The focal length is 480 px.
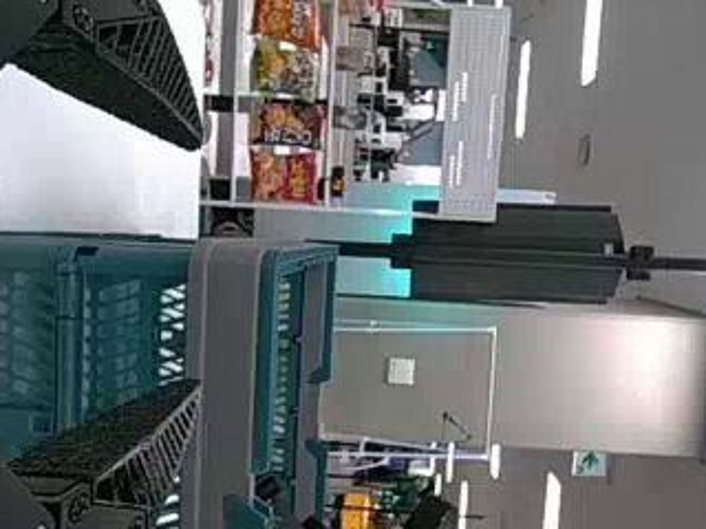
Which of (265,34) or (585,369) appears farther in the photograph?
(585,369)

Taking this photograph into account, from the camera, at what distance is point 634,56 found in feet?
11.164

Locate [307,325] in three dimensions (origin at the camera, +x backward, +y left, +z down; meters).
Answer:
(-0.619, 0.056, 0.078)

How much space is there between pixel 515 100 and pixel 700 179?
478.9cm

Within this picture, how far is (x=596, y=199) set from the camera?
12.606ft

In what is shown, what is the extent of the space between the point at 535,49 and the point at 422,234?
564.1cm

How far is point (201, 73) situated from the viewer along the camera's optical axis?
797 mm

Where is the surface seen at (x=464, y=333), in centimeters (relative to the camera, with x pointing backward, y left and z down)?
(-231.3, -55.0, 34.1)

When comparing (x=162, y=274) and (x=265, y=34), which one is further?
(x=265, y=34)

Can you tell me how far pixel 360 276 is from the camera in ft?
7.891

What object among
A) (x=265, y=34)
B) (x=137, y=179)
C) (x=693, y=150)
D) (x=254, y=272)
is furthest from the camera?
(x=693, y=150)

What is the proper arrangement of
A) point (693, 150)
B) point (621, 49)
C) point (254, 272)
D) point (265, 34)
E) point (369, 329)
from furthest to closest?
point (621, 49), point (693, 150), point (369, 329), point (265, 34), point (254, 272)

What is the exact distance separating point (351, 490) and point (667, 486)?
3881 millimetres

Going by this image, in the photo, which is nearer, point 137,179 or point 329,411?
point 137,179

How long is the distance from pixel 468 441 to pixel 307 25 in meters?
1.886

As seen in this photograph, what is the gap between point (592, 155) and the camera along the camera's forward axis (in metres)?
3.989

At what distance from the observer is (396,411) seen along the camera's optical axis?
7.797 ft

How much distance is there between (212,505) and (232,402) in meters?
0.069

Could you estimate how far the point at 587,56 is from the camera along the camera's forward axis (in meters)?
4.200

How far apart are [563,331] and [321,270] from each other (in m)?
1.992

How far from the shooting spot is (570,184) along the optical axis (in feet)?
14.615

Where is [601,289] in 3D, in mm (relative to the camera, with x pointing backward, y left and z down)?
(-1597, -865, 89)

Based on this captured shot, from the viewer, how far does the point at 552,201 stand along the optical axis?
7.480 ft
